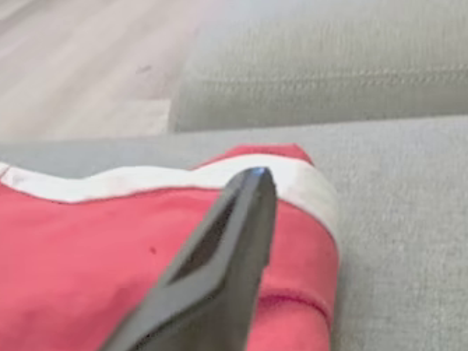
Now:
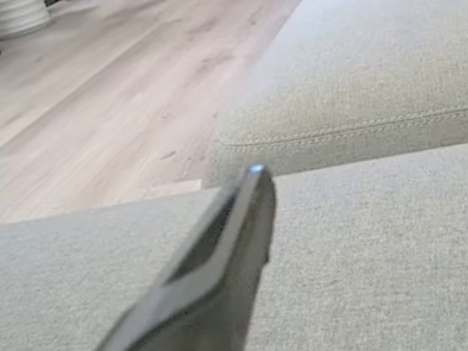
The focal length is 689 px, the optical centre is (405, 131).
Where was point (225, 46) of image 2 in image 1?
out of view
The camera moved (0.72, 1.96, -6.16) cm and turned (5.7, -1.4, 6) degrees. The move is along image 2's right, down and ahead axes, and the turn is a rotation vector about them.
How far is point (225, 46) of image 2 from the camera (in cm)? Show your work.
Match in image 1: out of view, so can't triangulate
Depth by eye ≈ 225.2 cm
